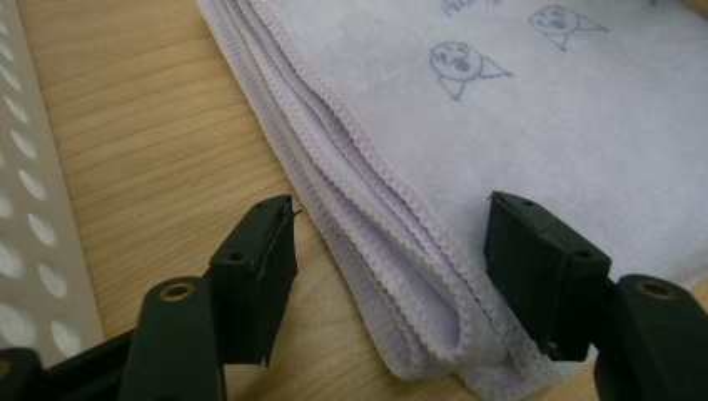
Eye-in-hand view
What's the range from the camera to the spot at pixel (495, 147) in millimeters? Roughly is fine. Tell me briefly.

About 99 mm from the camera.

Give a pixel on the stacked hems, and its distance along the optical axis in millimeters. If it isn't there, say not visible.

(393, 276), 84 mm

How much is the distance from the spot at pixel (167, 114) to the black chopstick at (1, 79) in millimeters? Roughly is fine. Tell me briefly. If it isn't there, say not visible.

not visible

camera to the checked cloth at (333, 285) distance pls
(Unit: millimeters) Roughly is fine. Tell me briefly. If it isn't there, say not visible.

not visible

